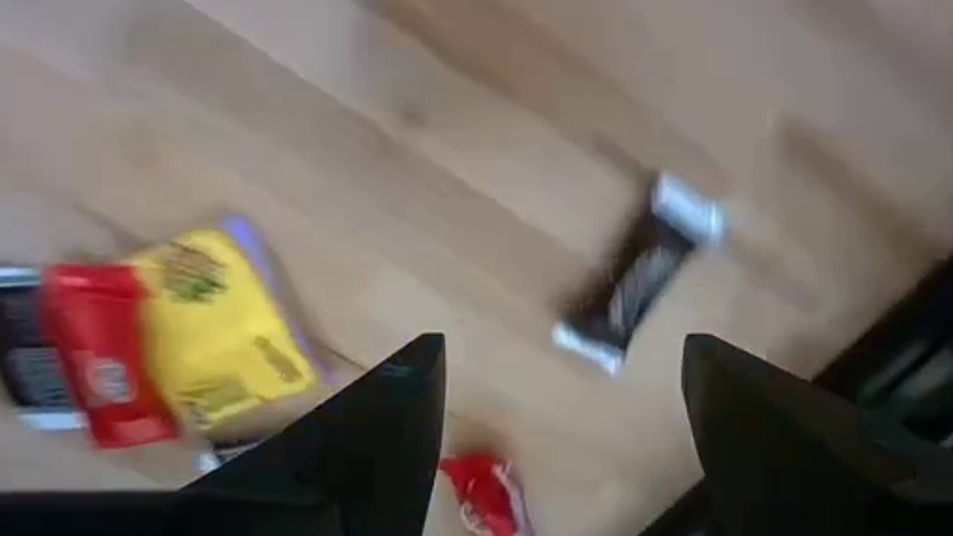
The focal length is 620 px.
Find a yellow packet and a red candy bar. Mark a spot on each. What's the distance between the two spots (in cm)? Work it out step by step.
Yellow packet: at (229, 363), depth ≈ 25.1 cm
Red candy bar: at (95, 295), depth ≈ 22.9 cm
Offset in the image plane ≈ 4.9 cm
Depth offset = 25.1 − 22.9 = 2.2 cm
Total distance = √(offset in the image plane² + depth offset²) = √(4.9² + 2.2²) = 5.4 cm
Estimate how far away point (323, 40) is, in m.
0.202
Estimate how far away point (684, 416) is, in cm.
28.0
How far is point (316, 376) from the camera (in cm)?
25.8
